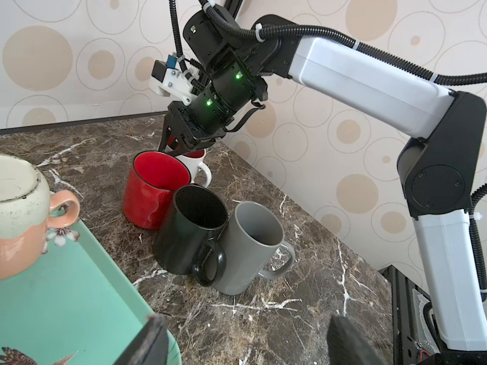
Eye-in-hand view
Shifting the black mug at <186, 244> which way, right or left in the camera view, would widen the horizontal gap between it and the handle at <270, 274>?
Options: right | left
left
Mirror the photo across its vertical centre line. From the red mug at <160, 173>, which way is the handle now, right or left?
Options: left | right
left
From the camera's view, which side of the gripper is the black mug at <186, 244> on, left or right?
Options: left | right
left
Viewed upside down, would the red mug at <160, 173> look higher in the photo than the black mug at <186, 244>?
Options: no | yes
no
